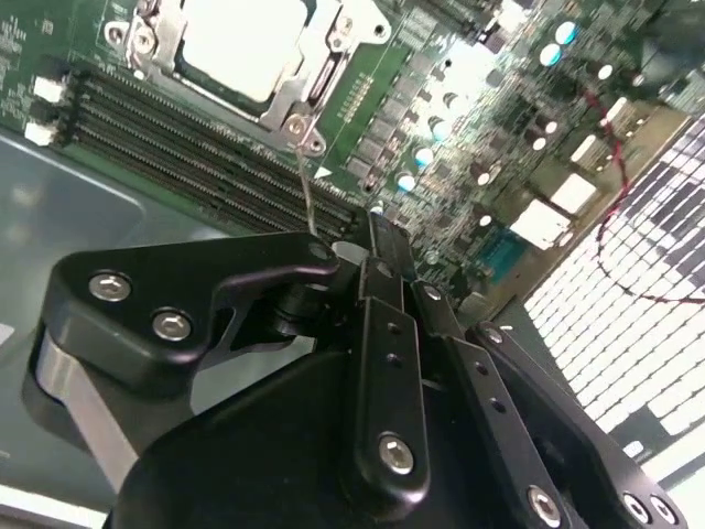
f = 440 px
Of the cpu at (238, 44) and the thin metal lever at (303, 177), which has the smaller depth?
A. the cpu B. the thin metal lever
A

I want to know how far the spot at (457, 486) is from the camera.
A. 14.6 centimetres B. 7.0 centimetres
B

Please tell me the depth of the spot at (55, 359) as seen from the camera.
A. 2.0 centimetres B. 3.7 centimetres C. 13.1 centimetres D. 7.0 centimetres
D

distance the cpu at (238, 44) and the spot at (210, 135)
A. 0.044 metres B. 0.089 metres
A

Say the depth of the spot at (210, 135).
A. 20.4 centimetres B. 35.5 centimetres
A

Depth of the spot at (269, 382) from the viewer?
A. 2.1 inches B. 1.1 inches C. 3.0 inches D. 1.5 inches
C

